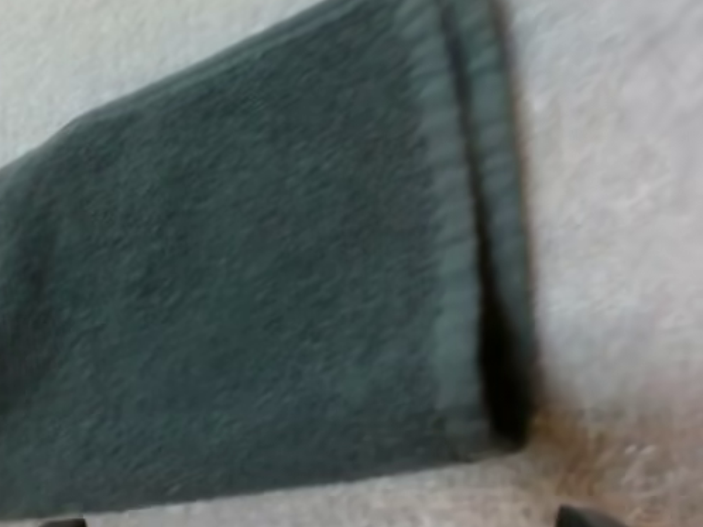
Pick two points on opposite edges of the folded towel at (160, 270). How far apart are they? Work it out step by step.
Actual span ≈ 14.2 cm
Endpoints: (137, 92), (190, 501)
Span in the image = √((190 − 137)² + (501 − 92)²) = 412 px
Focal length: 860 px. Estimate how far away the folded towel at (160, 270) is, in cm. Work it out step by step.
Depth = focal length × actual span ÷ span in the image = 860 × 14.2 ÷ 412 = 29.6 cm
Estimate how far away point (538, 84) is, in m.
0.222
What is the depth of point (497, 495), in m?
0.215
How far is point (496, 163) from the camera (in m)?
0.225
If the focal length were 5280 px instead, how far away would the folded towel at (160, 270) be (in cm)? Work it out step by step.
Depth = focal length × actual span ÷ span in the image = 5280 × 14.2 ÷ 412 = 182.0 cm
